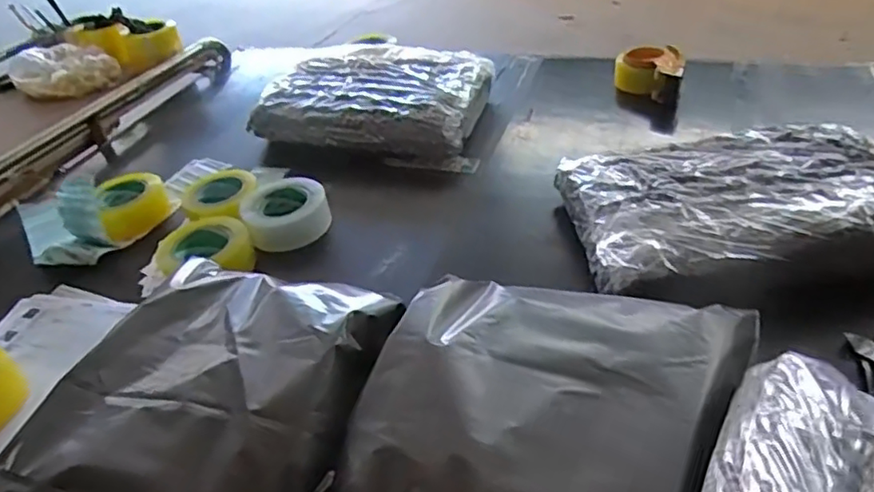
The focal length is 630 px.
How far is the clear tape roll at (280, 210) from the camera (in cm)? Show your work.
Endpoints: (239, 214), (331, 214)
Physical size ≈ 13.6 cm
Apparent size = 331 - 239 = 92 px
Depth = focal length × physical size / apparent size = 630 × 13.6 / 92 = 93.1 cm
